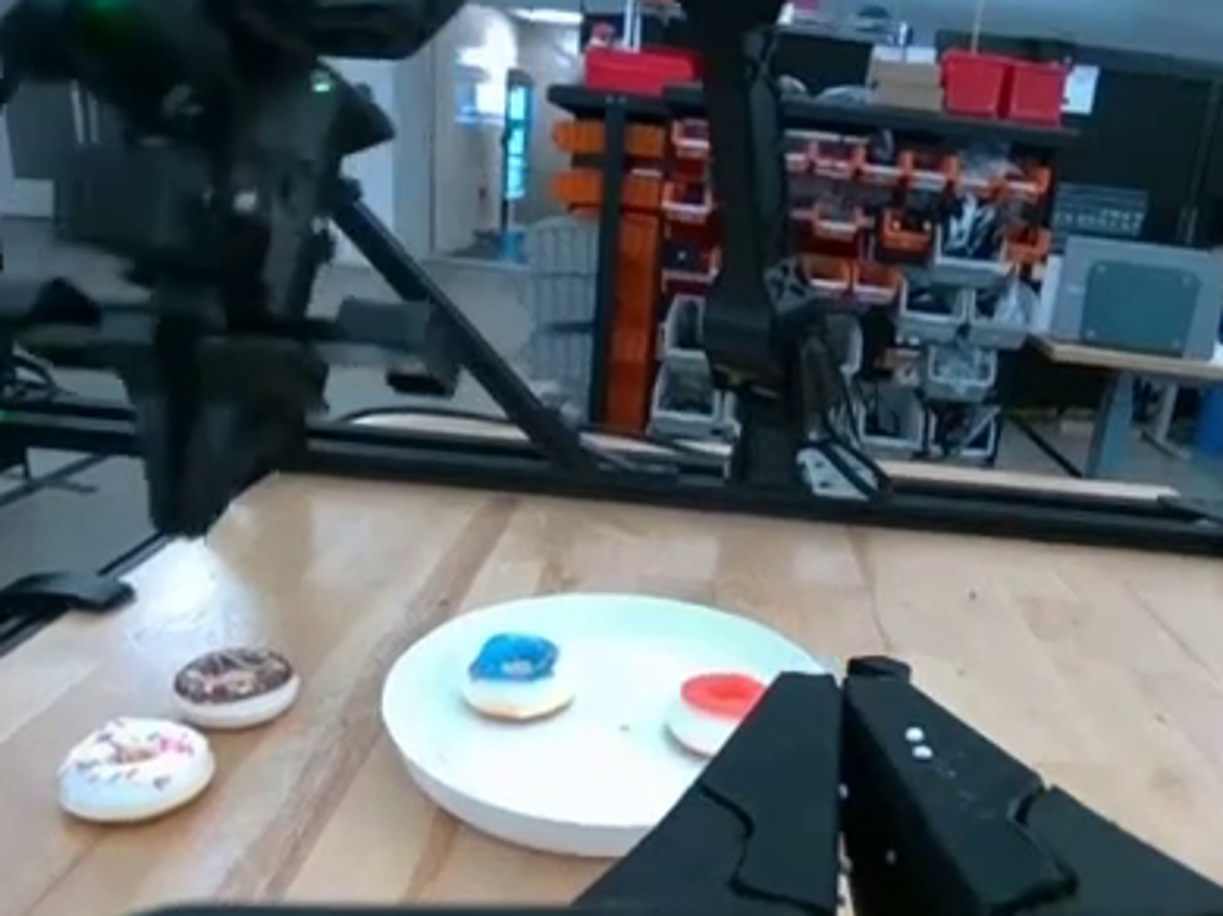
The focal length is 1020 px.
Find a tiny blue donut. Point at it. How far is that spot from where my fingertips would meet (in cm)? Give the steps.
Where the fingertips would meet: at (832, 695), depth ≈ 10.9 cm
Tiny blue donut: at (518, 657), depth ≈ 45.8 cm
Forward = object depth - fingertip depth = 45.8 - 10.9 = 34.9 cm
Right of the fingertips ≈ -10.7 cm
Down from the fingertips ≈ 4.2 cm
Distance = √(forward² + right² + down²) = √(34.9² + (-10.7)² + 4.2²) = 36.7 cm
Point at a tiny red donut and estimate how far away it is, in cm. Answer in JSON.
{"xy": [719, 694], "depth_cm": 44.7}
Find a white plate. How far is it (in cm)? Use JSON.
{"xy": [566, 782], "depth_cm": 39.4}
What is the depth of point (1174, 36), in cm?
350.5
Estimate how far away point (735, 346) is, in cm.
70.5
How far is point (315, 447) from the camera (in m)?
0.719
